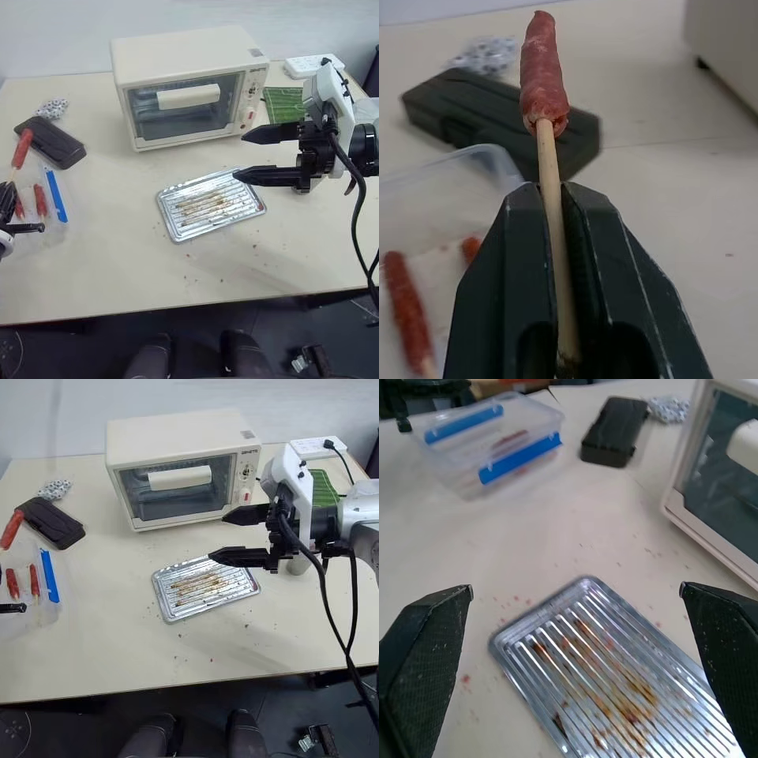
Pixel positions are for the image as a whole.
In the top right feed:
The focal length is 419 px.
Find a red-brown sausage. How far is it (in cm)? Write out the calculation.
Pixel: (542, 72)
Endpoints: (519, 78), (561, 71)
Apparent size = sqrt((561 - 519)**2 + (78 - 71)**2) = 43 px
Real size ~ 1.5 cm
Depth = focal length * real size / apparent size = 419 * 1.5 / 43 = 14.6 cm
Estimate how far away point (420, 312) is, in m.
0.255
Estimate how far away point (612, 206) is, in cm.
7.8
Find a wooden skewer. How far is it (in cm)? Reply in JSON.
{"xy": [551, 169], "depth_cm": 9.9}
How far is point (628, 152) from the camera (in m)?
0.355
